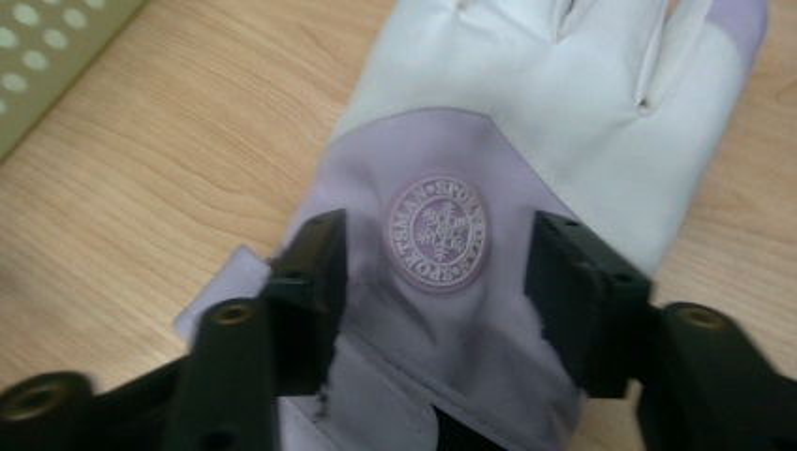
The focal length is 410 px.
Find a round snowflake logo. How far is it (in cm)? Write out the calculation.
Position in the image: (435, 228)
Endpoints: (436, 177), (436, 290)
Size in pixels = 290 − 177 = 113 px
Physical size ≈ 3.1 cm
Depth = focal length × physical size / size in pixels = 410 × 3.1 / 113 = 11.2 cm
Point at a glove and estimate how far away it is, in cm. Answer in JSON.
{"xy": [546, 106], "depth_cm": 12.5}
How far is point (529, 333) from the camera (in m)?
0.102
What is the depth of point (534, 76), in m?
0.126
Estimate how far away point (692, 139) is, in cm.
12.1
